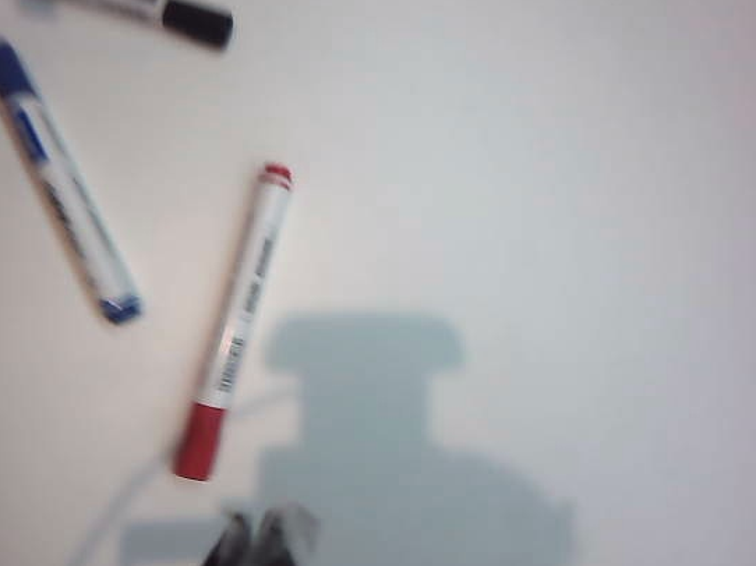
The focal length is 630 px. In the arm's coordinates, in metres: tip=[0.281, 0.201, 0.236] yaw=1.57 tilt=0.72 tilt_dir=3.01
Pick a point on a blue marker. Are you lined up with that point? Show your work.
Blue marker: at (103, 266)
Where the gripper would land if it went straight down: (253, 420)
Error right in the picture ~ -0.069 m
Error up in the picture ~ 0.066 m
Picture right, in the arm's axes = (cos(yaw), sin(yaw)) = (cos(1.57), sin(1.57)) = (0.001, 1.000)
Picture up, in the arm's axes = (-sin(yaw), cos(yaw)) = (-1.000, 0.001)
Move = error right * picture right + error up * picture up = -0.069 * (0.001, 1.000) + 0.066 * (-1.000, 0.001) = (-0.066, -0.069) m
Goal = tip + move = (0.281, 0.201) + (-0.066, -0.069) = (0.215, 0.132) m
Distance to move = sqrt((-0.066)**2 + (-0.069)**2) = 0.095 m
Lined up (within 0.02 m)? 0.095 >= 0.02, so no
